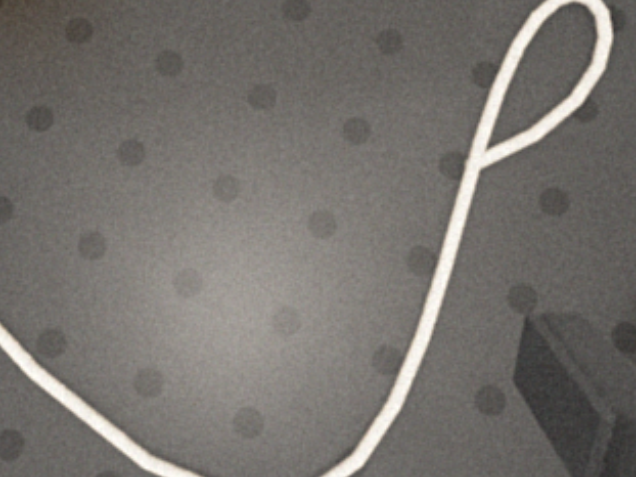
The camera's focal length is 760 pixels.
est. distance the spot at pixel (223, 68) to the spot at pixel (311, 78) (m)	0.026
direct distance the spot at pixel (105, 451)–the spot at pixel (362, 430) (m)	0.069
depth reading for the spot at pixel (362, 430) (m)	0.206
depth of the spot at pixel (223, 68) (m)	0.219
the spot at pixel (152, 21) range from camera (m)	0.219
